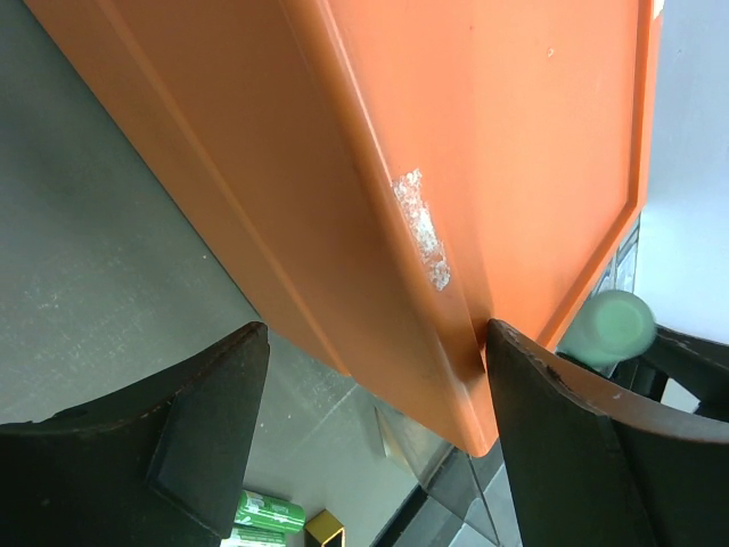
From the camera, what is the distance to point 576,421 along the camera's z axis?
0.079 metres

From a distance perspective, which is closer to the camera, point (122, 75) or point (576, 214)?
point (122, 75)

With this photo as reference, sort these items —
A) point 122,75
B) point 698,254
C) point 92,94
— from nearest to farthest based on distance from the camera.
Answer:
point 122,75 < point 92,94 < point 698,254

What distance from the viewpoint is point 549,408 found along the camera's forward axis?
9.1cm

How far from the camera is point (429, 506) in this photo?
48.3cm

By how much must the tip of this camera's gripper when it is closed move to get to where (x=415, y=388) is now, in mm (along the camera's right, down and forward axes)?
(14, 19, 2)

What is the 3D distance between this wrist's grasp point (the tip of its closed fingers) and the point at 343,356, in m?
0.041

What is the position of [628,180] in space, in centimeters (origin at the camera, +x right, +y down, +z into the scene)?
(12.4, -4.5, 21.1)

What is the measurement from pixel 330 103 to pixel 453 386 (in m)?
0.091

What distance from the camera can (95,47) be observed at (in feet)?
0.421

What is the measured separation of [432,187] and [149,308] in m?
0.166

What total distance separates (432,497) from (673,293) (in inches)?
25.09

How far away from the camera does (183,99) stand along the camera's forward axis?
112 millimetres

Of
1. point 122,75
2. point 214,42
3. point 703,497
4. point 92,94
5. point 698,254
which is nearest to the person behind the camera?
point 703,497

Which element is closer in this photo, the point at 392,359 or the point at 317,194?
the point at 317,194

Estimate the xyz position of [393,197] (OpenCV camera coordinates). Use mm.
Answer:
(5, -15, 87)

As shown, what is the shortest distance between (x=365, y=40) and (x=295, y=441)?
286 millimetres

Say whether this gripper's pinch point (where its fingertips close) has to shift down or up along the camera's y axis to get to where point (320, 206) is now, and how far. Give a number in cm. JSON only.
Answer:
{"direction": "up", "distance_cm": 3.5}

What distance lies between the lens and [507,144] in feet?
0.392

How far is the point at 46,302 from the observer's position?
0.581 ft

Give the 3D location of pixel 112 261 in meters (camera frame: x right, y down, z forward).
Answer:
(-0.111, -0.006, 0.191)

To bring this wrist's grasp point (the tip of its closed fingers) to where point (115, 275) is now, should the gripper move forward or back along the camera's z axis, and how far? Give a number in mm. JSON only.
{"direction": "forward", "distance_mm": 44}

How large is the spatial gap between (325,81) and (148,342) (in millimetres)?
184

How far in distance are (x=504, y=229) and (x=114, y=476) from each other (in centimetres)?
11.1

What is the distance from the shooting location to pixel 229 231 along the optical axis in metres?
0.168

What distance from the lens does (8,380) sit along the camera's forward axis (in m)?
0.176

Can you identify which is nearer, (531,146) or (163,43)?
(163,43)
